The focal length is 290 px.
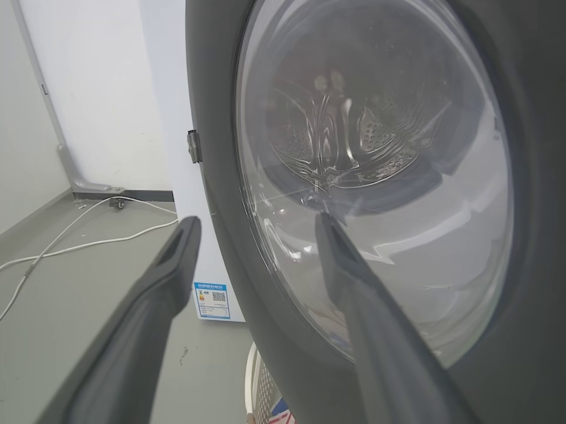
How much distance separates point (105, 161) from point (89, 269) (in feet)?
1.596

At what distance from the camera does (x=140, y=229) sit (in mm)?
1024

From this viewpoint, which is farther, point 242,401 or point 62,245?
point 62,245

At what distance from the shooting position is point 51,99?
0.995 m

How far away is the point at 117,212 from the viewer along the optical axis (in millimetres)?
1123

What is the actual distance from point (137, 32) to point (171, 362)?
0.946 meters

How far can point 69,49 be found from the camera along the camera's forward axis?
0.903m

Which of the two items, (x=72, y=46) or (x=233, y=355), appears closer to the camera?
(x=233, y=355)

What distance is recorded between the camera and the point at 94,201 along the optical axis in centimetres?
118.2

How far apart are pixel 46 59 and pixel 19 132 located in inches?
10.79

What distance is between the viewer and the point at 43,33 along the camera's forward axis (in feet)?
2.874

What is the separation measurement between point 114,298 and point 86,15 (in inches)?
34.81

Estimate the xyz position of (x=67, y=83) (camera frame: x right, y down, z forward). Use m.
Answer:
(-0.770, -0.461, 0.963)

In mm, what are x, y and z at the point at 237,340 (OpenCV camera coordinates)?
(-103, 288, 649)

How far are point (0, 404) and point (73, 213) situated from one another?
0.763m

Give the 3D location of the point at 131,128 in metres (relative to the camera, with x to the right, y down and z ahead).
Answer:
(-0.566, -0.312, 1.041)

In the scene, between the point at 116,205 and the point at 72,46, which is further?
the point at 116,205

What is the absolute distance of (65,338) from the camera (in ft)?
2.113

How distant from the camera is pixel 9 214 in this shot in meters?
0.880

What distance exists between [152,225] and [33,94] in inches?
24.41

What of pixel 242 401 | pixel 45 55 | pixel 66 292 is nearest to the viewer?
pixel 242 401

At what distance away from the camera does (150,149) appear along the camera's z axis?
108.4 cm

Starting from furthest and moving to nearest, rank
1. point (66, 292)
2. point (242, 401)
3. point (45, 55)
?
point (45, 55) > point (66, 292) > point (242, 401)
